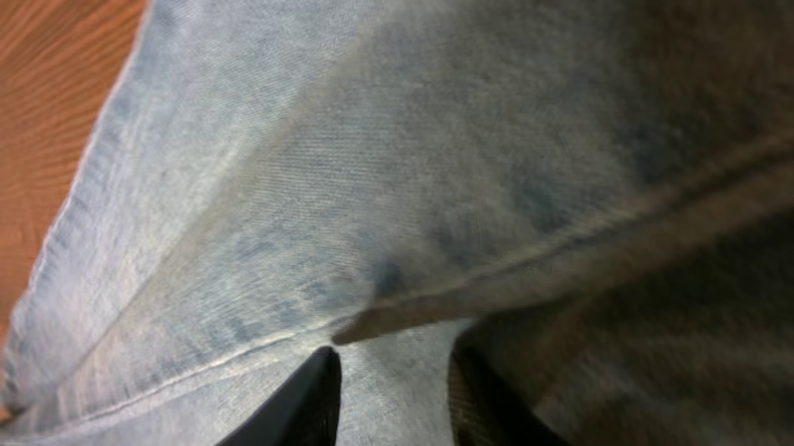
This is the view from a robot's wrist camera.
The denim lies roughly 4.7 cm from the fingertips.
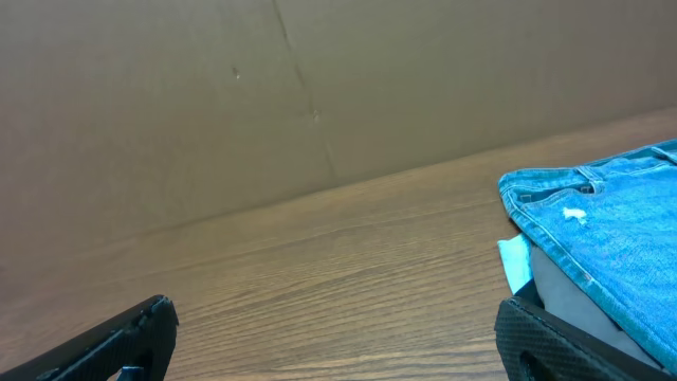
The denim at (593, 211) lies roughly 34.7 cm from the fingertips.
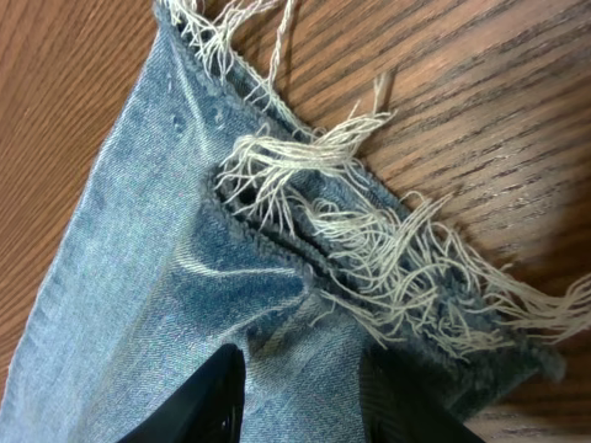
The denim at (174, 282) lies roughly 4.8 cm from the fingertips.
